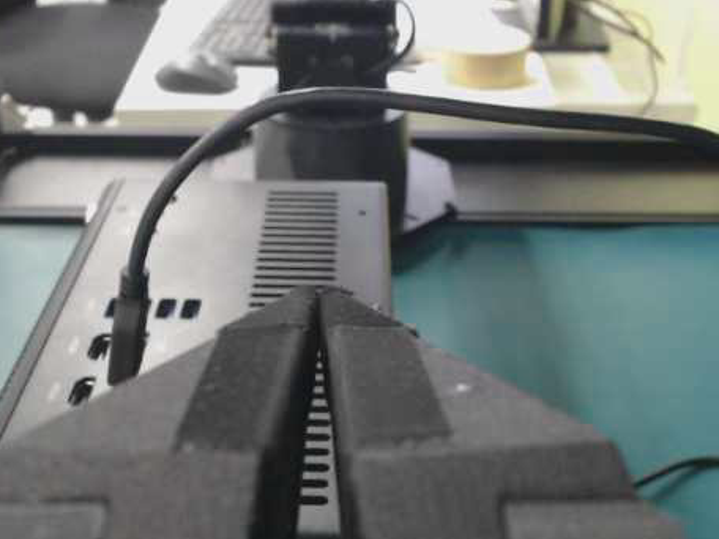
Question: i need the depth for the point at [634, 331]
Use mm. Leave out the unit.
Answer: 686

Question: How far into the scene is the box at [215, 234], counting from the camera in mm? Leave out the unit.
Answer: 391

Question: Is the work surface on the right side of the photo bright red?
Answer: No, it's teal.

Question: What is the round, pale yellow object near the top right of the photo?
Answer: It looks like a roll of tape.

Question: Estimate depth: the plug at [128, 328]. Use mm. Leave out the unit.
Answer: 283

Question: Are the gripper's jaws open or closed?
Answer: The gripper is closed, or very nearly so, with its fingertips together.

